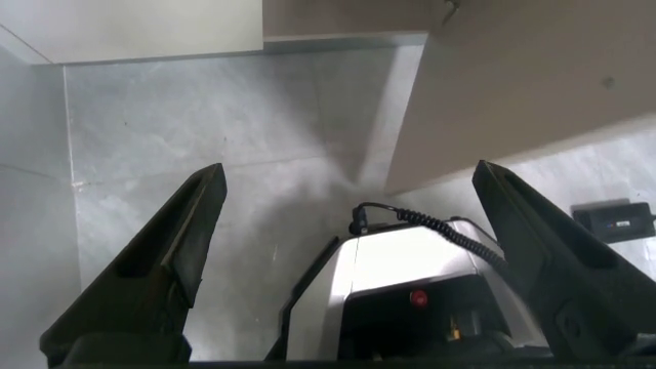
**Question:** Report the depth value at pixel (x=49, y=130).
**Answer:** I'd say 647 mm.

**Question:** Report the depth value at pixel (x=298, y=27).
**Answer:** I'd say 666 mm.

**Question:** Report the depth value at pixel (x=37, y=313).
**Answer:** I'd say 558 mm.

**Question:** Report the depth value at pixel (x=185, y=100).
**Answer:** I'd say 769 mm.

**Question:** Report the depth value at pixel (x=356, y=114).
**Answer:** I'd say 836 mm.

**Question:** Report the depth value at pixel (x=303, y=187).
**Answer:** I'd say 793 mm.

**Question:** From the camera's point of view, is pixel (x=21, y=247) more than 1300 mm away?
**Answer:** no

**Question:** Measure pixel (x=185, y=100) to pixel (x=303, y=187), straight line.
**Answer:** About 343 mm, straight-line.

